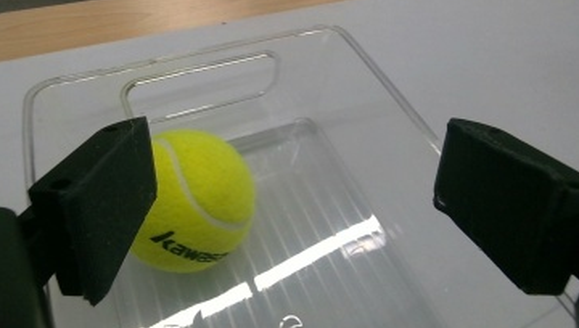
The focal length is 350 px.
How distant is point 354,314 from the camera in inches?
6.90

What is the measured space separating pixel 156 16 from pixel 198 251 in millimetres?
278

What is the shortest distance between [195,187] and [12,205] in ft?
0.430

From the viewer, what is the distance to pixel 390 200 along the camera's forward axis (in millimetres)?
220

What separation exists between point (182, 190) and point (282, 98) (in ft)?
0.447

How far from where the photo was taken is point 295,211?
203 millimetres

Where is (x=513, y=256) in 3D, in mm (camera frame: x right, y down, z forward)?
(49, 20, 78)

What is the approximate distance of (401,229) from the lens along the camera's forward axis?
209 millimetres

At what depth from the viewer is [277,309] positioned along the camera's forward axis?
0.170 metres

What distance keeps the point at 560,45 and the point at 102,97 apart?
409 mm

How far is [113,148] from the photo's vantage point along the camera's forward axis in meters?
0.077

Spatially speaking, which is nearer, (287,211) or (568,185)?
(568,185)

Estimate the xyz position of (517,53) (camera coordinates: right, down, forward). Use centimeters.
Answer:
(21.1, -10.2, 33.3)

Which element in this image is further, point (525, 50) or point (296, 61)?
point (525, 50)

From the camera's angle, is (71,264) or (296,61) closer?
(71,264)

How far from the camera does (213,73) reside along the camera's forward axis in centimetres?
26.6

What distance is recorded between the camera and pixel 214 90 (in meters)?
0.255
